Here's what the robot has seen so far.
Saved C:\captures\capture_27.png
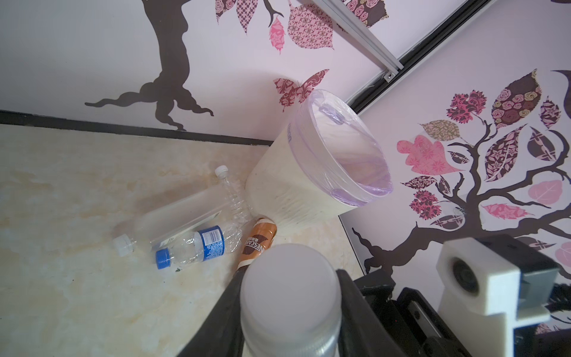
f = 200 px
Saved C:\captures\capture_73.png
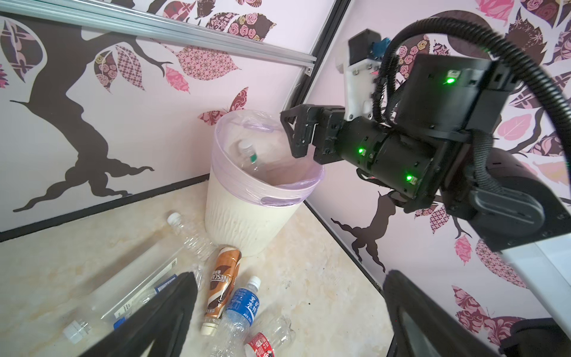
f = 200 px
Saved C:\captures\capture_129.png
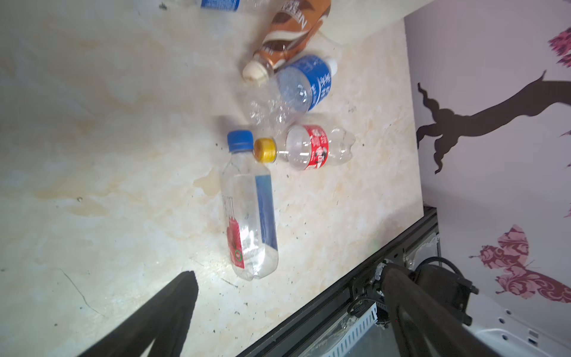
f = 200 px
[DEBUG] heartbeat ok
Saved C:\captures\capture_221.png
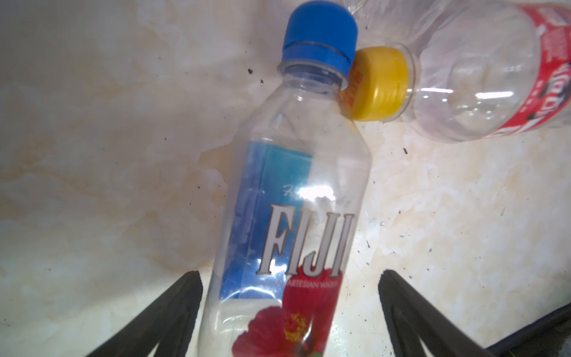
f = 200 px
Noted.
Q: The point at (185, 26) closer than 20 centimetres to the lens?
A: yes
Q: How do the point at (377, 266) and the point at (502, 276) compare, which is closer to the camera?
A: the point at (377, 266)
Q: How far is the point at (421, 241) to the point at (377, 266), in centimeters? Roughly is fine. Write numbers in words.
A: four centimetres
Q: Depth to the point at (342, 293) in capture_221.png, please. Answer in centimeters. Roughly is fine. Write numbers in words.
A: fourteen centimetres
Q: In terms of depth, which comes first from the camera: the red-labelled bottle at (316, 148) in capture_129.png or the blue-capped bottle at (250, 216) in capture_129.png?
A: the blue-capped bottle
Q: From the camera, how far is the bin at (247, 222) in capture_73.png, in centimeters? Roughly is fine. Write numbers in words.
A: forty-four centimetres
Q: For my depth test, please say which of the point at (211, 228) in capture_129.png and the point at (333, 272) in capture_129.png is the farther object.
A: the point at (333, 272) in capture_129.png
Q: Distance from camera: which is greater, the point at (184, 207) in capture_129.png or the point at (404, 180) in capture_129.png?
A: the point at (404, 180) in capture_129.png
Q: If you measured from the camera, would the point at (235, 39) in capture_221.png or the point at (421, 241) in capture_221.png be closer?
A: the point at (235, 39) in capture_221.png
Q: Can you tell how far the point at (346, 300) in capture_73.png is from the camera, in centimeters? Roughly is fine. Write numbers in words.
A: sixty centimetres
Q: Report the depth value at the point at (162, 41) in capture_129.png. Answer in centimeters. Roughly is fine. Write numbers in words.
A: twenty-two centimetres
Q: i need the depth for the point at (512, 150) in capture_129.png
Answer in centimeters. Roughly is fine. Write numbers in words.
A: forty-six centimetres
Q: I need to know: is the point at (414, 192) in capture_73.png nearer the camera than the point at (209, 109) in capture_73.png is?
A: yes
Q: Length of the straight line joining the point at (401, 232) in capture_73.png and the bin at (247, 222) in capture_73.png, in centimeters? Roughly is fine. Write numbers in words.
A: fifty-one centimetres
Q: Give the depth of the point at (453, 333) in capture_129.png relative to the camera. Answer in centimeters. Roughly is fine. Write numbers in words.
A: six centimetres
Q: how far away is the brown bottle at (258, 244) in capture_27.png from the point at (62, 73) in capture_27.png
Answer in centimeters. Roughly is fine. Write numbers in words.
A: forty-six centimetres
